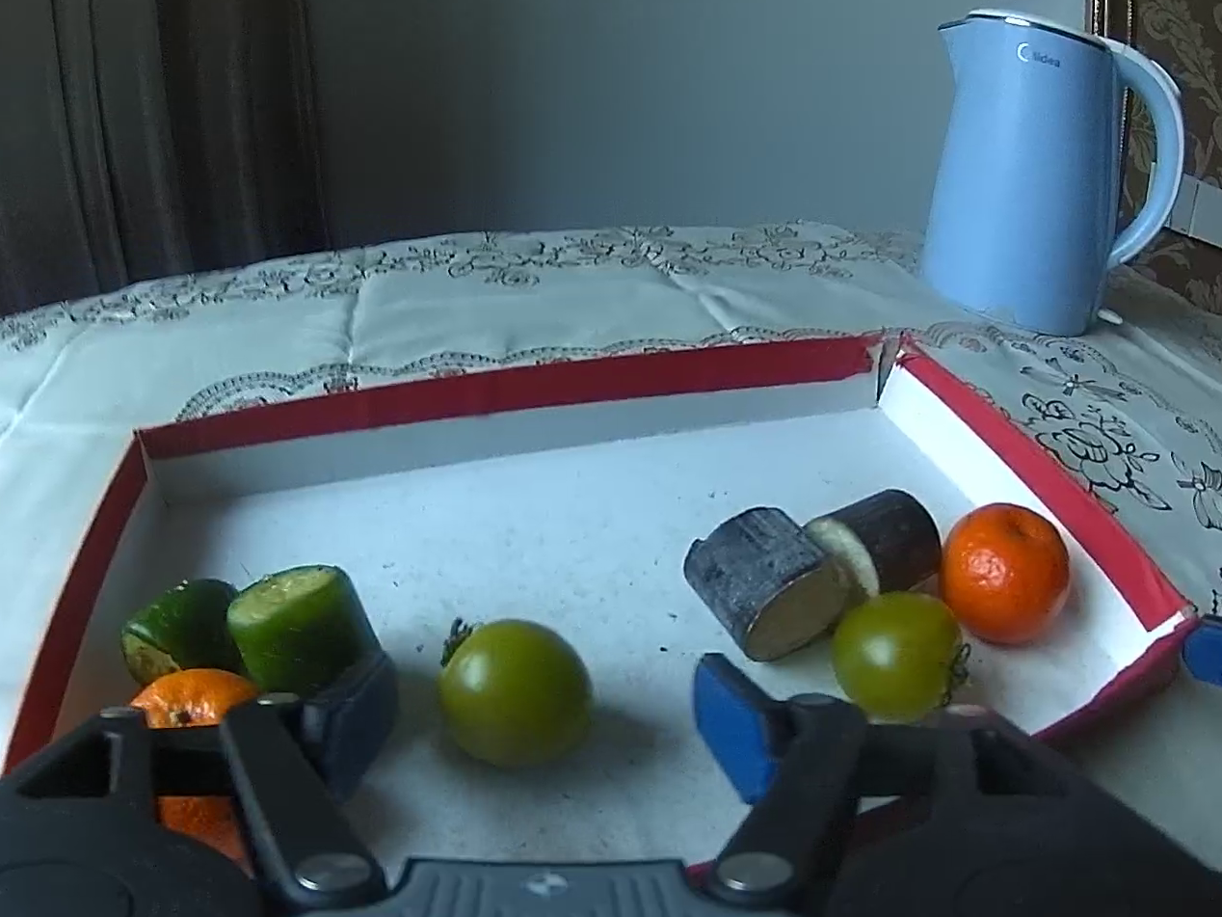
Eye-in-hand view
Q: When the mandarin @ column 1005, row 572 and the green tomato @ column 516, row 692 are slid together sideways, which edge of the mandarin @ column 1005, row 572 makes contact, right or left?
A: Left
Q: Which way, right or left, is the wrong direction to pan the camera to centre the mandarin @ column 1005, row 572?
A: Left
